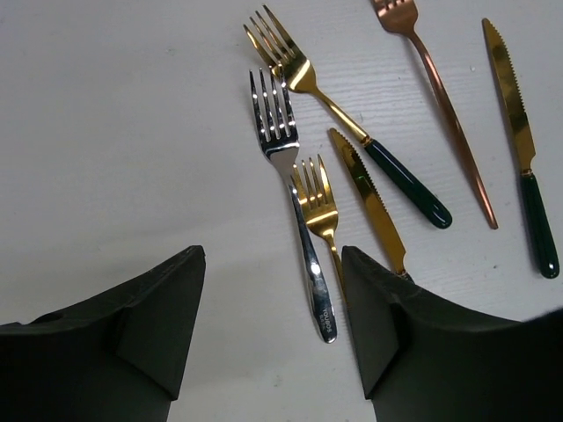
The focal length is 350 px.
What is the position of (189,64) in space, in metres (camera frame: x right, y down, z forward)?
(-0.061, -0.098, 0.222)

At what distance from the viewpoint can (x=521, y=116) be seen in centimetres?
24.7

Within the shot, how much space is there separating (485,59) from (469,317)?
23.9 cm

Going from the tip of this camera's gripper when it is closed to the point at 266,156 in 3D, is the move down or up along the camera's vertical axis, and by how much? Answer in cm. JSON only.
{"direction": "up", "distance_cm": 5.7}

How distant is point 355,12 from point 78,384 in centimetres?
25.2

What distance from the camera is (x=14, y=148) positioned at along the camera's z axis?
0.711 ft

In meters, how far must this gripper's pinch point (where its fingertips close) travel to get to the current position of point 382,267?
0.052

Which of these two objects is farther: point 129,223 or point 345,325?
point 345,325

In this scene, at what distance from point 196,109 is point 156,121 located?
0.090ft

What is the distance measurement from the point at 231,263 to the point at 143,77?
13.5 centimetres

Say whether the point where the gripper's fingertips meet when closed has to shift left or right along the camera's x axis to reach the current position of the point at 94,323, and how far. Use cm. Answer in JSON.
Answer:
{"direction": "left", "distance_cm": 3.2}

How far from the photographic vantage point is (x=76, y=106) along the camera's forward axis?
0.218 metres

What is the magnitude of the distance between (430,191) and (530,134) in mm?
84

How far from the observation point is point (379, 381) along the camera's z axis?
8.8 cm

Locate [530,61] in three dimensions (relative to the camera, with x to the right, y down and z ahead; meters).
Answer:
(0.178, -0.111, 0.246)

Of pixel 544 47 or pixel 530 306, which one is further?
pixel 530 306

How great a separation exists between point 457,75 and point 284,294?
0.198 metres

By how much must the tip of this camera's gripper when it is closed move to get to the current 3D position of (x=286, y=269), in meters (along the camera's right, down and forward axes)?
(0.007, 0.022, 0.094)

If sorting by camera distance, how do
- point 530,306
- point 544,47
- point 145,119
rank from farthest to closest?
point 530,306
point 544,47
point 145,119

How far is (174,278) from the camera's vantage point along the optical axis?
106 millimetres

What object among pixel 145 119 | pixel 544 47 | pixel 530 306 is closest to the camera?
pixel 145 119

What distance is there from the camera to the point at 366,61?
0.767 ft

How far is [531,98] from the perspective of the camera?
0.817 feet

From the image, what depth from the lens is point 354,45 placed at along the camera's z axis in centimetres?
23.2

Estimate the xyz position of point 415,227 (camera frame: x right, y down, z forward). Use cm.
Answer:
(9.6, 0.8, 25.0)

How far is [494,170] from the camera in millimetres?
252

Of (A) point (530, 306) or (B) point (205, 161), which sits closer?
(B) point (205, 161)
